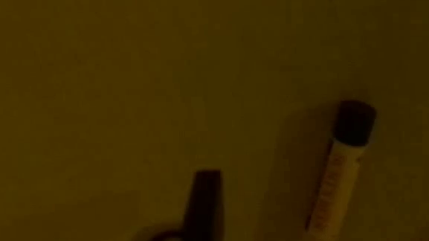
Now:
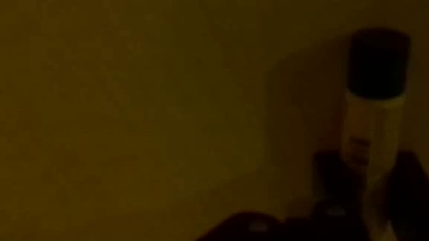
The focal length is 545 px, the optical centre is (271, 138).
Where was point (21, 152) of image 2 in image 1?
[50, 150]
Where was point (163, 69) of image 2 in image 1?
[162, 105]
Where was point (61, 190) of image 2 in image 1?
[73, 180]
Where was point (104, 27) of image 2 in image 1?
[127, 72]
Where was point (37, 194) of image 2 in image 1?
[55, 182]
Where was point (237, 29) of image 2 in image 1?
[216, 86]
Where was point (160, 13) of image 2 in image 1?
[167, 68]
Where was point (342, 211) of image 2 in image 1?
on the gripper
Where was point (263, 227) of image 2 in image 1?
on the gripper
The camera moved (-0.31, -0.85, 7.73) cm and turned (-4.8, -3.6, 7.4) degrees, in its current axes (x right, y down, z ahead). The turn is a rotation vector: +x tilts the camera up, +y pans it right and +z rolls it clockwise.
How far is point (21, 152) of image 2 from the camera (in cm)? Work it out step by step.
Match in image 1: (50, 150)
Lens distortion: small
Corrected for the turn = (50, 150) rotated by (4.8, 3.6, -7.4) degrees = (89, 130)
Shift in x = 89 − 21 = 68 px
Pixels from centre = 89 − 271 = -182 px
Depth = (focal length × move right − pixels from centre × move ahead) / shift = (545 × (-0.31) − (-182) × 7.73) / 68 = (-168.95 − (-1406.86)) / 68 = 1237.91 / 68 = 18.2 cm
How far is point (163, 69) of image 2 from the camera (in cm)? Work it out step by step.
Match in image 1: (162, 105)
Lens distortion: small
Corrected for the turn = (162, 105) rotated by (4.8, 3.6, -7.4) degrees = (190, 72)
Shift in x = 190 − 163 = 27 px
Pixels from centre = 190 − 271 = -81 px
Depth = (focal length × move right − pixels from centre × move ahead) / shift = (545 × (-0.31) − (-81) × 7.73) / 27 = (-168.95 − (-626.13)) / 27 = 457.18 / 27 = 16.9 cm
